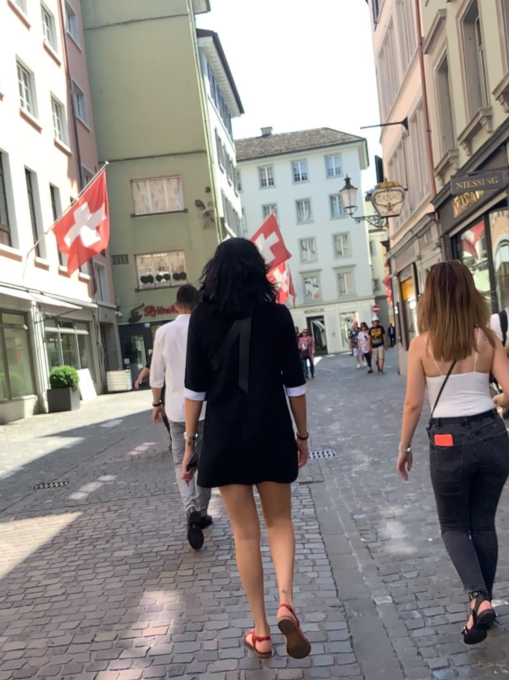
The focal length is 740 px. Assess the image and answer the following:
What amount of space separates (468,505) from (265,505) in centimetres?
85

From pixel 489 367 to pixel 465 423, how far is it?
0.25m

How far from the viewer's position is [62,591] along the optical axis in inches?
158

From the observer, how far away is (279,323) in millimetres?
2994

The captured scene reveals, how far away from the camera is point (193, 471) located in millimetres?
3094

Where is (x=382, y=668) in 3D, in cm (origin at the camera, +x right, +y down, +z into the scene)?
(50, 128, 282)

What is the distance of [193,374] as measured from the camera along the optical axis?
302cm

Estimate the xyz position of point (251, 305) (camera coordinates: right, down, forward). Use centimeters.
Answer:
(-1, -13, 294)

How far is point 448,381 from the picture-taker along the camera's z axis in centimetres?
303

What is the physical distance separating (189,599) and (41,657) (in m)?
0.82

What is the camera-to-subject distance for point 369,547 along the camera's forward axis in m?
4.37

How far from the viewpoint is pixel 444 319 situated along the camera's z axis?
3027 millimetres

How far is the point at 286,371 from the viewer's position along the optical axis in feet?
9.88

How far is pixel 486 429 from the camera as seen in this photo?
299 cm

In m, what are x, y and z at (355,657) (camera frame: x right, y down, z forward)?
(0.41, 1.29, 2.94)
